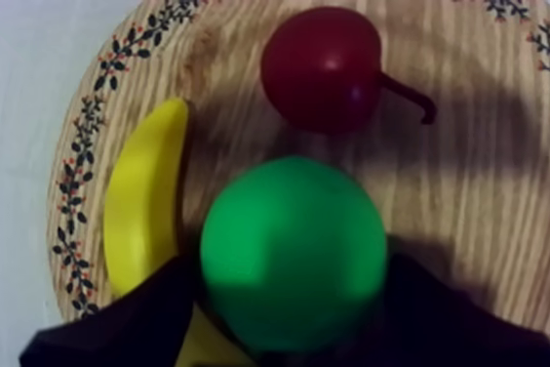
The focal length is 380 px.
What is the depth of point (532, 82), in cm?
14.0
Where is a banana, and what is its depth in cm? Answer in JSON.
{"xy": [140, 205], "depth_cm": 15.0}
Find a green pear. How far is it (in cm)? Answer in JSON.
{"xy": [292, 255], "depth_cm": 11.5}
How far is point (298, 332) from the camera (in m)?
0.118
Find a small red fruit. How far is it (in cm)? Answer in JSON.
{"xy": [321, 69], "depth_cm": 12.3}
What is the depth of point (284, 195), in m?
0.119
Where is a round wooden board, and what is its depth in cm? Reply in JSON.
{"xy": [511, 146], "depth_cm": 14.5}
